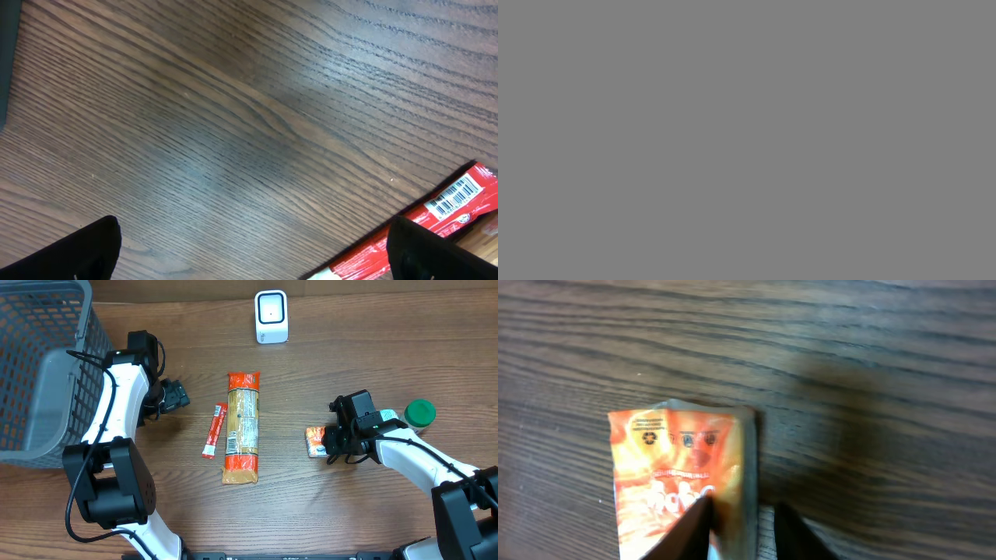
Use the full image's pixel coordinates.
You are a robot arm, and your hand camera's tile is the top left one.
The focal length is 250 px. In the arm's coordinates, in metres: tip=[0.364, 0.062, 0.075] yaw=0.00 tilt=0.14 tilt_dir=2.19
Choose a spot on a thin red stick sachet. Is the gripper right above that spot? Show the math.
Thin red stick sachet: at (452, 197)
Where the gripper would land: (258, 149)
Gap right in the image ≈ 0.129 m
Gap up in the image ≈ -0.025 m
Image right, in the arm's axes = (cos(yaw), sin(yaw)) = (cos(0.00), sin(0.00)) = (1.000, 0.000)
Image up, in the arm's axes = (-sin(yaw), cos(yaw)) = (0.000, 1.000)
Move = gap right · image right + gap up · image up = 0.129 · (1.000, 0.000) + (-0.025) · (0.000, 1.000) = (0.129, -0.025) m
Goal = tip + move = (0.364, 0.062) + (0.129, -0.025) = (0.493, 0.037) m
Length of the move = √(0.129² + (-0.025)²) = 0.131 m
Lined up (within 0.02 m)? 0.131 ≥ 0.02, so no
